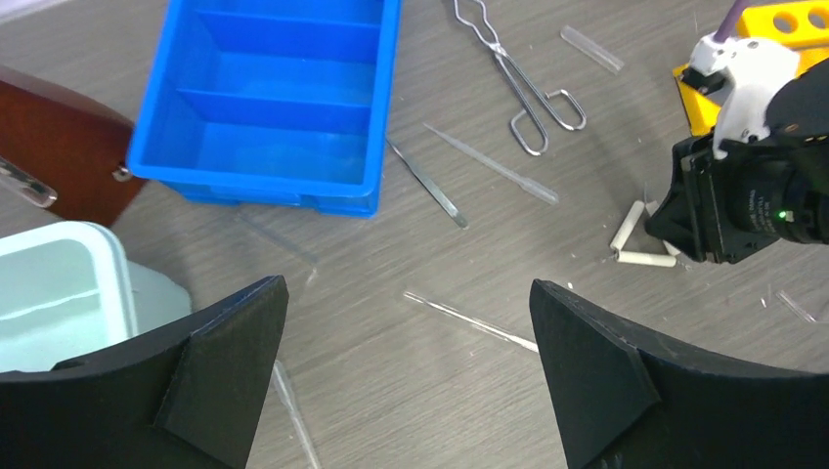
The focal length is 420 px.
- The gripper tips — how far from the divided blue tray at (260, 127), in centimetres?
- Around 34.2 centimetres, I'd say.
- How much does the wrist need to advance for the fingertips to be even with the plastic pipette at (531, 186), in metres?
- 0.225 metres along the approach axis.
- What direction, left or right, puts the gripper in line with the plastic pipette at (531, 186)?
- Right, that's it.
